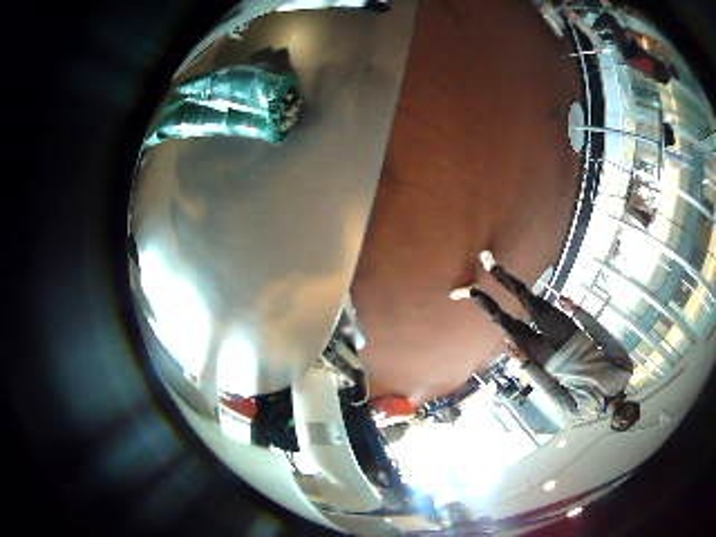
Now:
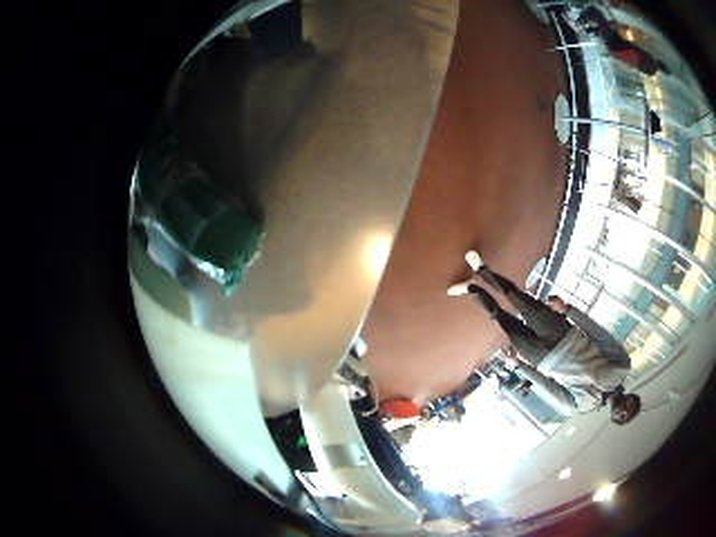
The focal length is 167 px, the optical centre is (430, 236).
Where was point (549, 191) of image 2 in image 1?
[560, 199]
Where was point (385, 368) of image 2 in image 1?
[384, 365]
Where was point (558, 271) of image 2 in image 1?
[565, 282]
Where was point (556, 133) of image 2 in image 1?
[569, 141]
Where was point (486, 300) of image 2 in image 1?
[488, 305]
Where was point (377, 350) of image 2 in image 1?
[376, 347]
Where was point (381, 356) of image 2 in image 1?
[380, 353]
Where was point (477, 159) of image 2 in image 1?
[486, 166]
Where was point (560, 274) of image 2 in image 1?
[567, 284]
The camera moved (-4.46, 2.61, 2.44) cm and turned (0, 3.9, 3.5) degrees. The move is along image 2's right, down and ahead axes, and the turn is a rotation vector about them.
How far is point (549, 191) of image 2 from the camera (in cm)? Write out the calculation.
Match in image 1: (560, 199)
Lens distortion: too large to triangulate
Estimated depth ≈ 181.7 cm
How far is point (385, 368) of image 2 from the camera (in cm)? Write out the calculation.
Match in image 1: (384, 365)
Lens distortion: too large to triangulate
Estimated depth ≈ 147.8 cm
